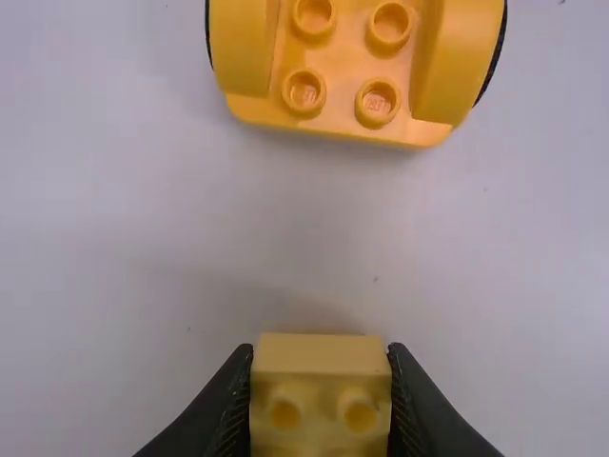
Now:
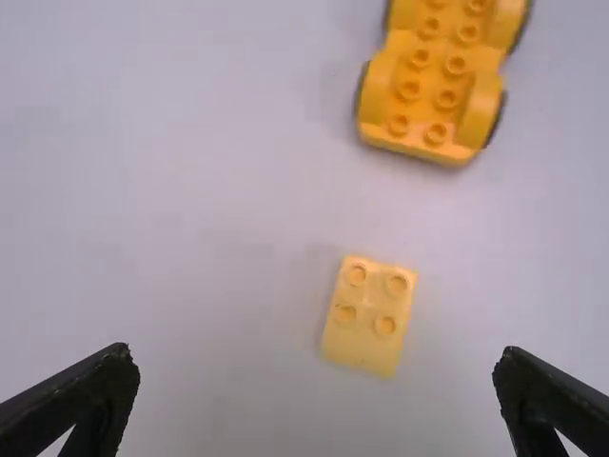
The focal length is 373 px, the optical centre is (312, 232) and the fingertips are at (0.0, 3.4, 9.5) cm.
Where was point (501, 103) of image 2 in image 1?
[499, 23]
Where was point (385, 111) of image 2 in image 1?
[272, 67]
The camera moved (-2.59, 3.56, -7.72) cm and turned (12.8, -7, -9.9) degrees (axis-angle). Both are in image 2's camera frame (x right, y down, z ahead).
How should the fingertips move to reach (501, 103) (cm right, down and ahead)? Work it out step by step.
In image 1: (499, 23)
Lens distortion: small
With the camera's turn undone = (499, 23) rotated by (-12.8, 7, 9.9) degrees = (567, 148)
Disparity in x = 567 - 501 = 66 px
Pixels from centre = 567 - 312 = 255 px
Depth = (focal length * move right - pixels from centre * move ahead) / disparity = (373 * (-2.59) - 255 * (-7.72)) / 66 = (-966.07 - (-1968.6)) / 66 = 1002.53 / 66 = 15.2 cm
Right of the camera = (x - centre x) * depth / focal length = (501 - 312) * 15.2 / 373 = 7.7 cm
Down from the camera = (y - centre y) * depth / focal length = (103 - 232) * 15.2 / 373 = -5.3 cm
From the fingertips = (right, down, depth) - fingertips = (7.7, -5.3, 15.2) - (0.0, 3.4, 9.5) = (7.7, -8.7, 5.7) cm
Between the fingers? no
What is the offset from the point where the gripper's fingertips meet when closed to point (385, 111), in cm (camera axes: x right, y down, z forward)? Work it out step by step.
In image 1: (272, 67)
Lens distortion: small
With the camera's turn undone = (272, 67) rotated by (-12.8, 7, 9.9) degrees = (339, 159)
Disparity in y = 159 - 111 = 48 px
Pixels from centre = 159 - 232 = -73 px
Depth = (focal length * move down - pixels from centre * move ahead) / disparity = (373 * 3.56 - (-73) * (-7.72)) / 48 = (1327.88 - 563.56) / 48 = 764.32 / 48 = 15.9 cm
Right of the camera = (x - centre x) * depth / focal length = (385 - 312) * 15.9 / 373 = 3.1 cm
Down from the camera = (y - centre y) * depth / focal length = (111 - 232) * 15.9 / 373 = -5.2 cm
From the fingertips = (right, down, depth) - fingertips = (3.1, -5.2, 15.9) - (0.0, 3.4, 9.5) = (3.1, -8.6, 6.4) cm
Between the fingers? no
